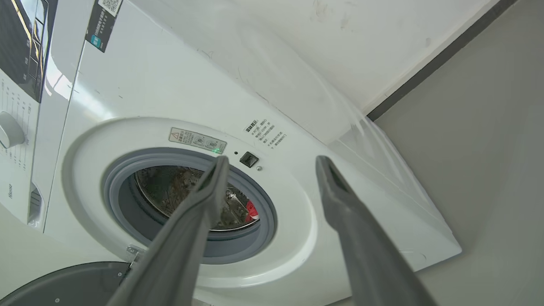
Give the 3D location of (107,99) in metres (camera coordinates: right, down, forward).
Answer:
(-0.209, -0.068, 0.273)

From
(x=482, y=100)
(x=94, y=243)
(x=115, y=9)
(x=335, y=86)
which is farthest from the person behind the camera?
(x=335, y=86)

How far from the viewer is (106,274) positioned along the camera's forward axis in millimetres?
467

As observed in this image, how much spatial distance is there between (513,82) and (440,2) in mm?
325

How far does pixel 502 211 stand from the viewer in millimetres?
436

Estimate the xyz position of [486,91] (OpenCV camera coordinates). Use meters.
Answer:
(0.589, -0.169, 0.591)

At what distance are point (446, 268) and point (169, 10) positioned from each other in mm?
677

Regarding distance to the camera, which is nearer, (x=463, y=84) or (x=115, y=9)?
(x=115, y=9)

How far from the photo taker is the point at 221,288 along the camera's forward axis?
57.8cm

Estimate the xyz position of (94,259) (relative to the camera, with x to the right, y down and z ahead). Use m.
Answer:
(-0.442, 0.267, 0.533)

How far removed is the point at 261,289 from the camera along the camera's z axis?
56.4 centimetres

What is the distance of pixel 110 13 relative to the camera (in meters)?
0.215

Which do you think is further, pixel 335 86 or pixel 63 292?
pixel 335 86

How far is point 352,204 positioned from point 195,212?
0.056m

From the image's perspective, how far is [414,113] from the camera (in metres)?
0.767

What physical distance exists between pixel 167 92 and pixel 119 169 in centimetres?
19.7

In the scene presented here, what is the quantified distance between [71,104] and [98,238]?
13.88 inches

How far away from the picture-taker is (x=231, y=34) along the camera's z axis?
350 millimetres

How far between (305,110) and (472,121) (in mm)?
541

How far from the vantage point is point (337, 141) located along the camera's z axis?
34.9 centimetres

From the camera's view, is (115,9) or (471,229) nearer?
(115,9)

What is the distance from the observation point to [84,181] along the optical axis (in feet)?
1.284

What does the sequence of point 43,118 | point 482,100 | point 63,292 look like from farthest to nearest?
point 482,100 → point 63,292 → point 43,118
